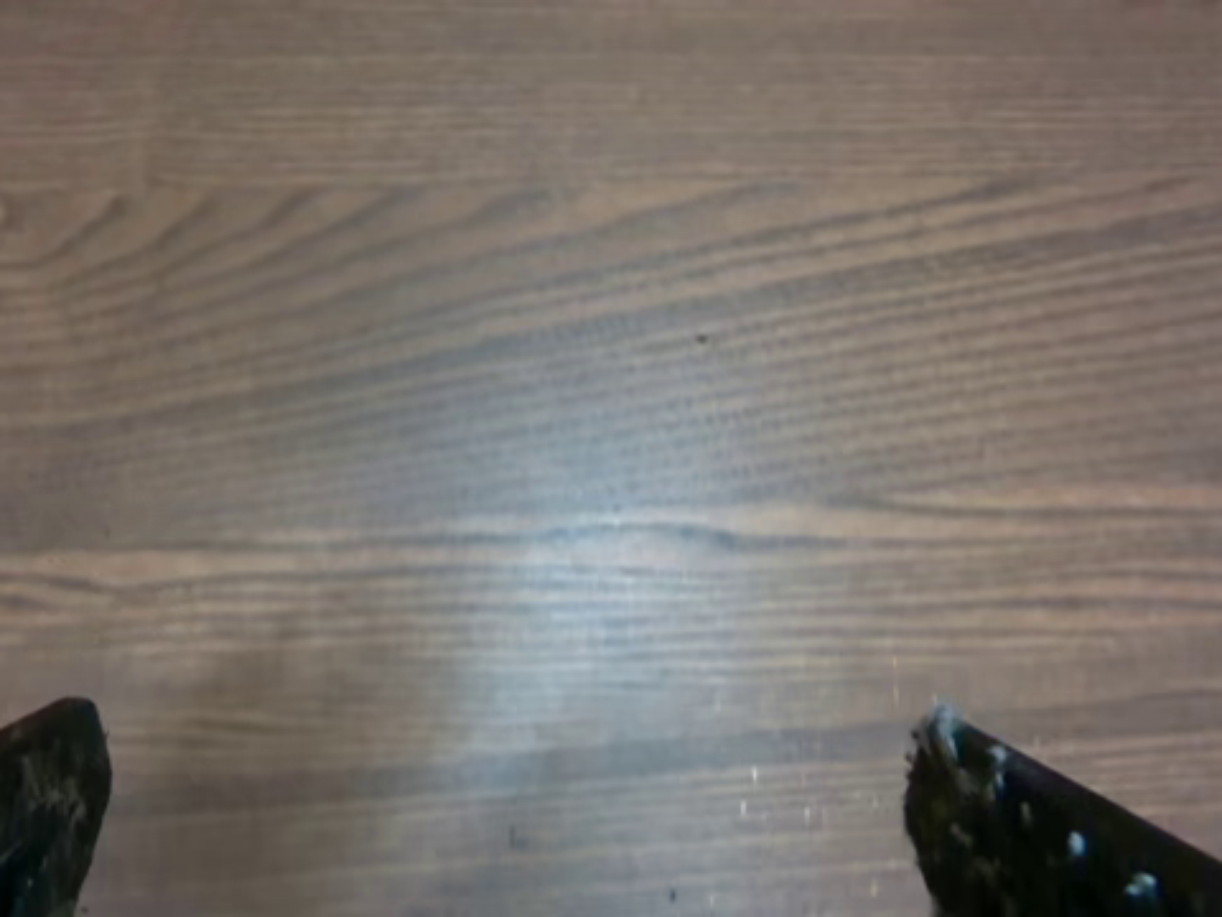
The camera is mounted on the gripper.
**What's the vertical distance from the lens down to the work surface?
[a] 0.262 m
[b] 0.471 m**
[a]

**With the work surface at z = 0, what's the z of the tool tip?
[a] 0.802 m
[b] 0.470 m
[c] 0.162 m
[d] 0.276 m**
[c]

